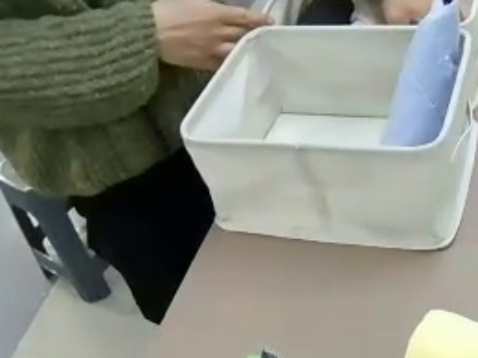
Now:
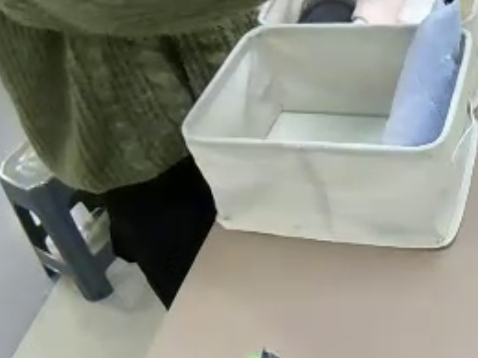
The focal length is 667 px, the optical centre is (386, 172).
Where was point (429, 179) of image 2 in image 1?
[428, 179]
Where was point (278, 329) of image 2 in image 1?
[277, 329]
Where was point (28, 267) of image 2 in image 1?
[26, 268]
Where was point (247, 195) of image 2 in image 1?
[245, 196]
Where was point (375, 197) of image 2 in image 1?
[375, 197]
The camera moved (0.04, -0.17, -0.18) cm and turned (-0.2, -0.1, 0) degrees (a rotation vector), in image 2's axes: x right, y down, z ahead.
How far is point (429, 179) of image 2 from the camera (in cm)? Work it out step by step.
Same point in image 1: (428, 179)
Lens distortion: small
Without the rotation = (428, 179) rotated by (0.2, 0.1, 0) degrees = (429, 177)
Disparity in y = 177 - 179 = -2 px, too small to triangulate
Depth by eye ~ 64.4 cm
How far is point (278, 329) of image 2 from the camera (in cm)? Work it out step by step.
Same point in image 1: (277, 329)
Lens distortion: small
Without the rotation = (277, 329) rotated by (0.2, 0.1, 0) degrees = (278, 327)
Disparity in y = 327 - 329 = -2 px, too small to triangulate
Depth by eye ~ 62.9 cm
